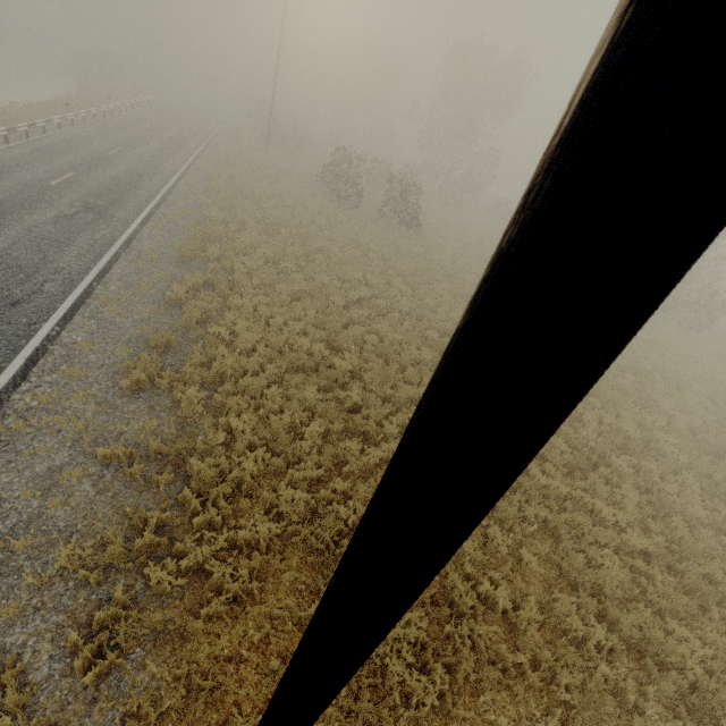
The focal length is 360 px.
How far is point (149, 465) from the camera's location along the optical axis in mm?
6691

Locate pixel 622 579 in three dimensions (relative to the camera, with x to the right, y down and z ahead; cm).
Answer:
(504, 420, 706)

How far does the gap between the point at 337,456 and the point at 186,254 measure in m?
10.1

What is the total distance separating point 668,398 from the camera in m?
14.4

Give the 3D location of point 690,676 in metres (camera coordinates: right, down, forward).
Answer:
(5.36, 5.14, 5.95)

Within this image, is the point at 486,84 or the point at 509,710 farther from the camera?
the point at 486,84

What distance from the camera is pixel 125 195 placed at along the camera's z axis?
645 inches

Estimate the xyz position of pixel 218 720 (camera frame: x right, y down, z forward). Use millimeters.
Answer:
(-1785, 4417, 4480)

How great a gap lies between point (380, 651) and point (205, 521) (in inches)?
133

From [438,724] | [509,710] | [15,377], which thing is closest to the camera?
[438,724]

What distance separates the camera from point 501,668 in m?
5.72

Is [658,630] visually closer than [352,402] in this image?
Yes

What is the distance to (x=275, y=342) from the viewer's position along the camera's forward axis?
10500 mm

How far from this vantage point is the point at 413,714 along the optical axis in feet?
15.9

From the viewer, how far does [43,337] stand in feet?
27.3

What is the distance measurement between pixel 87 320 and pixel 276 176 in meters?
23.2

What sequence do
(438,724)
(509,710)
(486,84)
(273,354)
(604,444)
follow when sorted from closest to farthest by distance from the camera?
(438,724), (509,710), (273,354), (604,444), (486,84)

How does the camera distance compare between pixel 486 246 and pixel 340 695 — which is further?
pixel 486 246

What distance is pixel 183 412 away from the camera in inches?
300

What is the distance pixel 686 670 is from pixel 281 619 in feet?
22.1

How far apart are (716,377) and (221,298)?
23051mm
